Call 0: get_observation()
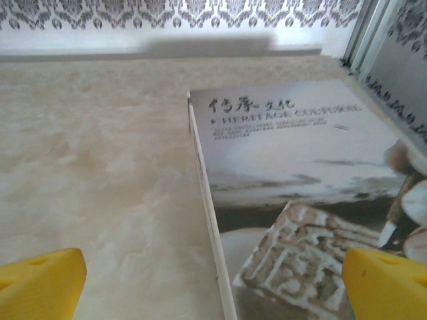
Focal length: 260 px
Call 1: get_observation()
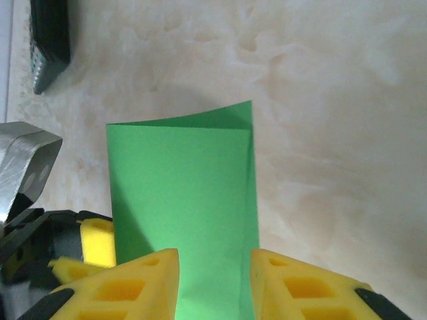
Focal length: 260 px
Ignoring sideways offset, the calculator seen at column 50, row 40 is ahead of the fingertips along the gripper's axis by 9.5 inches.
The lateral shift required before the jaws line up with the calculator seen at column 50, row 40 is 6.9 inches left.
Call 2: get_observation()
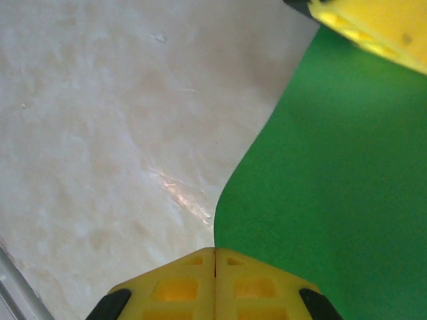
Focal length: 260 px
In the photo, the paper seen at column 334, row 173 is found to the right of the gripper.
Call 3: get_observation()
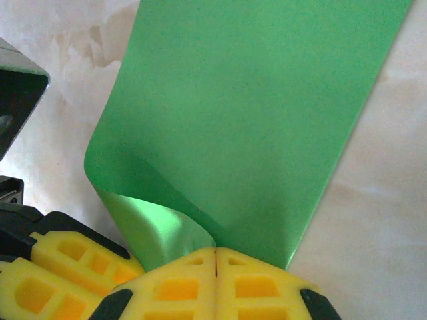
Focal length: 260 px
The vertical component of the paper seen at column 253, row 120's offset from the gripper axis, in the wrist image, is 1.9 inches up.
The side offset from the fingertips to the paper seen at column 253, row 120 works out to 0.5 inches right.
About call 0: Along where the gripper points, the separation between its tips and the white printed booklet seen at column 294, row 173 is 4.0 inches.
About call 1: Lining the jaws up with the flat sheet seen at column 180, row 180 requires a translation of 0.7 inches left and 0.1 inches up.
